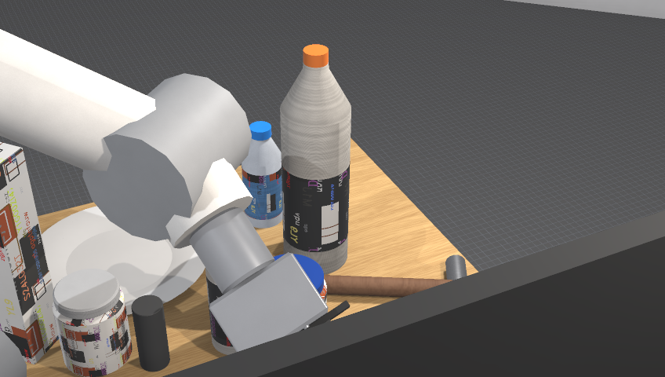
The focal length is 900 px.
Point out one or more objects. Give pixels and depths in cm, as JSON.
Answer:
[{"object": "bottle", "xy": [263, 177], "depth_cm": 123.8}, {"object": "cylinder", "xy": [150, 333], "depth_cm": 102.2}, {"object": "jar", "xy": [92, 322], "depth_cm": 99.8}]

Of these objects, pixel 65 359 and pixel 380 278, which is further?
pixel 380 278

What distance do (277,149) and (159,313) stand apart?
0.322 m

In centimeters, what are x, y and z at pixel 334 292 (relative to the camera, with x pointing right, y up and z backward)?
(0.3, -13.4, -116.0)

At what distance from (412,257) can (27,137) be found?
65.3cm

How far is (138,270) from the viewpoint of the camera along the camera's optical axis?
1202 millimetres

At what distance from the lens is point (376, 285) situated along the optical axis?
1.155m

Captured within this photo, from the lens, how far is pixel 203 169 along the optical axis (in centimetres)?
72.6

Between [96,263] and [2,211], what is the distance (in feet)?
0.918

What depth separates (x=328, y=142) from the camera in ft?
3.568

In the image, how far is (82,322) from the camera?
3.268ft

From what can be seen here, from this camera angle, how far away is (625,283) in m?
0.543

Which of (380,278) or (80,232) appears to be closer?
(380,278)

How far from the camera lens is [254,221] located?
1.284m

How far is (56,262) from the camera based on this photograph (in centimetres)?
120.7

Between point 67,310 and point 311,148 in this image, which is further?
point 311,148

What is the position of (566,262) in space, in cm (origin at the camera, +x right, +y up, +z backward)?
(13.4, -4.2, -51.4)

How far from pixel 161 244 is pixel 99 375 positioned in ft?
0.820
